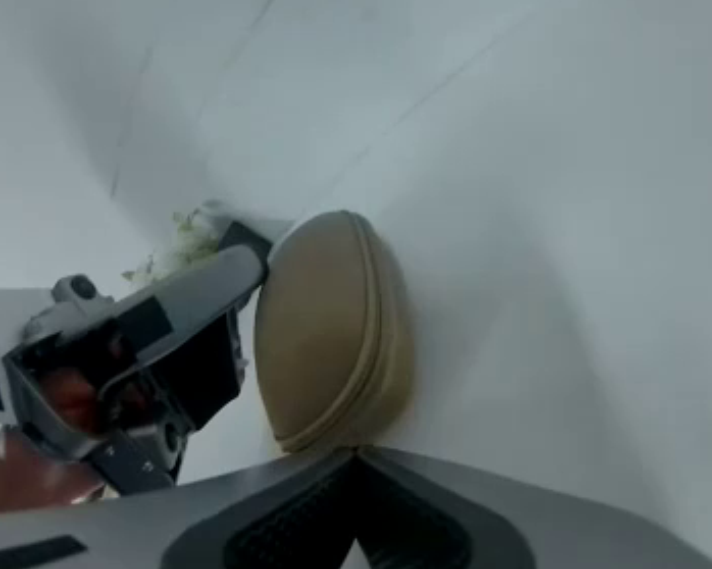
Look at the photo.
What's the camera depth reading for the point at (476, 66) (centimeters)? 27.7 centimetres
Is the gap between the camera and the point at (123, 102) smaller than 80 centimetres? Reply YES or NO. YES
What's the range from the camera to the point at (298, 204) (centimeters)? 48.7 centimetres
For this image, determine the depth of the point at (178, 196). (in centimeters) 49.2 centimetres
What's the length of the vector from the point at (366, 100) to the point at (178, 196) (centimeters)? 36.1 centimetres
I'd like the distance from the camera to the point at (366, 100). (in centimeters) 35.1 centimetres
